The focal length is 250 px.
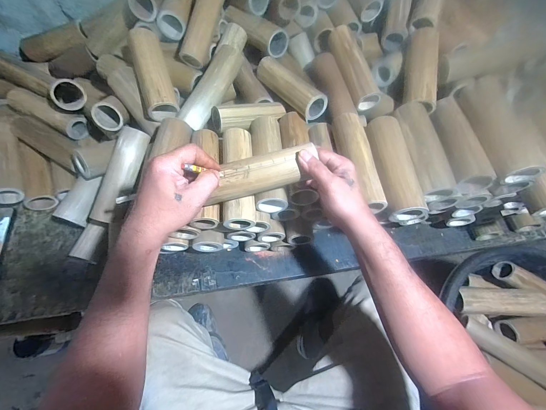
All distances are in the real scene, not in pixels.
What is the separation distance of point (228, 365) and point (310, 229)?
330 mm

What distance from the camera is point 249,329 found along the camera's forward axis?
0.95 m

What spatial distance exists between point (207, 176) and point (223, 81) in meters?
0.28

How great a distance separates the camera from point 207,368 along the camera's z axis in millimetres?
487

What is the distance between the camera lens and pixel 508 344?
0.49 metres

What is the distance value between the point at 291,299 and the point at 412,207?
0.73 metres

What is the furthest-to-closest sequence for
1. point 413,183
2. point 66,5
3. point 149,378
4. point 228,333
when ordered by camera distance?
point 228,333 > point 66,5 > point 149,378 > point 413,183

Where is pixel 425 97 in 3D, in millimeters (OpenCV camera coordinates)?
(269, -190, 438)

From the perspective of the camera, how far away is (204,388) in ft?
1.49

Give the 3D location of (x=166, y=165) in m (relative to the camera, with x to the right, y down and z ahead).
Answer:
(-0.113, -0.042, 0.265)

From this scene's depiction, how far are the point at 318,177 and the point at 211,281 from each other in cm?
32.9

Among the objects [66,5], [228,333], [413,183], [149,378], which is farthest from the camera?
[228,333]

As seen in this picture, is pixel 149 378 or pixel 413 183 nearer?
pixel 413 183

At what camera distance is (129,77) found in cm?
49.7

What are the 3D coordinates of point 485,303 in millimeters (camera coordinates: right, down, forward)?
(465, 216, 542)

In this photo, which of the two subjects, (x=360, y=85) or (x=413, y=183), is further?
(x=360, y=85)

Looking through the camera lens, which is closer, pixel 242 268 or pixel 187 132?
pixel 187 132

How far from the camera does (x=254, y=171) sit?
1.131ft

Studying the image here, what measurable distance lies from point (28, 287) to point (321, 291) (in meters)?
0.81

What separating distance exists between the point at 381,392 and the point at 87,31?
104.7cm

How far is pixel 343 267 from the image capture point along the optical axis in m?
0.54

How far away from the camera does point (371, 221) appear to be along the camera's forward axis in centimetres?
32.7

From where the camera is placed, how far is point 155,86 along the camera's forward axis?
18.05 inches
